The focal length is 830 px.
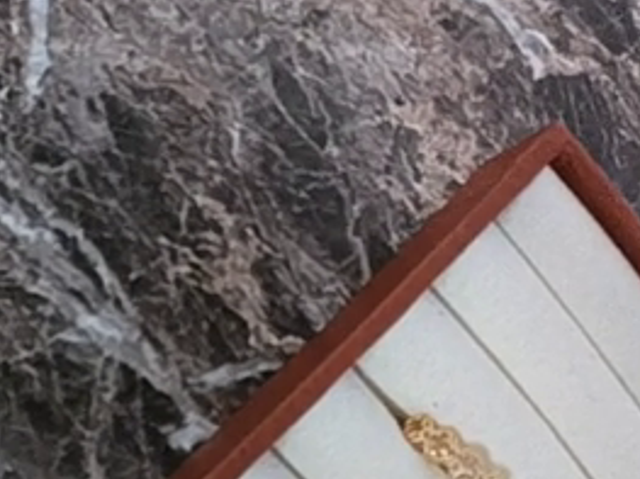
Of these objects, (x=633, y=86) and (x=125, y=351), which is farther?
(x=633, y=86)

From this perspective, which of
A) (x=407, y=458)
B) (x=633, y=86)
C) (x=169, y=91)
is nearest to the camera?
(x=407, y=458)

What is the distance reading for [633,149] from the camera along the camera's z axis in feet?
0.490

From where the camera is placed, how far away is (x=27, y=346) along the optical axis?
0.369 ft

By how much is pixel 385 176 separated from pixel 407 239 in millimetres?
11

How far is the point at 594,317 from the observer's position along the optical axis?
0.115 m

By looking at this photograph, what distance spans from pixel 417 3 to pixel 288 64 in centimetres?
2.7

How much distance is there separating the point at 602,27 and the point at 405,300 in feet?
0.266

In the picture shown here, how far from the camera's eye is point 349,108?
13.4 centimetres

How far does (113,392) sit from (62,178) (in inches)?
1.28

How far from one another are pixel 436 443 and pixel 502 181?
3.6cm

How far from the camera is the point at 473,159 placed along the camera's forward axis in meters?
0.139

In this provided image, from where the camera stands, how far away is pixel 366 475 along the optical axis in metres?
0.100

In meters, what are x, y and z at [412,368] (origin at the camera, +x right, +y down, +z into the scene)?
(0.012, 0.016, 0.104)

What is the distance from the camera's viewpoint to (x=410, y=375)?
104 mm

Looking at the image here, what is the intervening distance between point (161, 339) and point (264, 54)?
0.158ft

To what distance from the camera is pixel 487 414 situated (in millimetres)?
106

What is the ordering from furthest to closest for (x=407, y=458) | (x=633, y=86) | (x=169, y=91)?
1. (x=633, y=86)
2. (x=169, y=91)
3. (x=407, y=458)

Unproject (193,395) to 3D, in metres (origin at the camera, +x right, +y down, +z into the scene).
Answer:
(-0.018, 0.022, 0.118)

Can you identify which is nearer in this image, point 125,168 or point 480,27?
point 125,168

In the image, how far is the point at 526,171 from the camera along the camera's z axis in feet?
0.373

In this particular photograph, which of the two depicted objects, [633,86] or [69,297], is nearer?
[69,297]

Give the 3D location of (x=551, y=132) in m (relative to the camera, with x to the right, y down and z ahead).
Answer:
(0.033, -0.015, 0.115)
